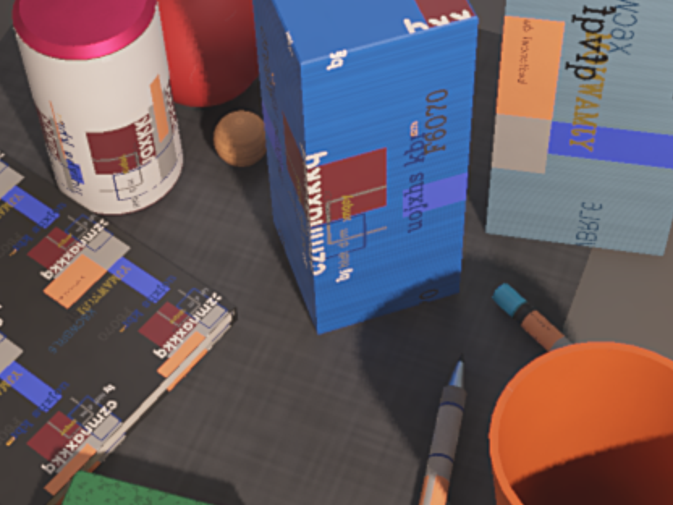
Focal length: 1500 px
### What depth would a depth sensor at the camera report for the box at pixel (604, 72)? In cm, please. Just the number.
63.4

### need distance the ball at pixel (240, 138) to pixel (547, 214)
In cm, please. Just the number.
15.7

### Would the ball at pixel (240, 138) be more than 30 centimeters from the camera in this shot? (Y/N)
Y

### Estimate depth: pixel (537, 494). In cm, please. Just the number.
63.4

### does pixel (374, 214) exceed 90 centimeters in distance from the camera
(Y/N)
N

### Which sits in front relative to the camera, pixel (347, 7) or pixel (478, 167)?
pixel (347, 7)

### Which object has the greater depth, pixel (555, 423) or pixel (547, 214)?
pixel (547, 214)

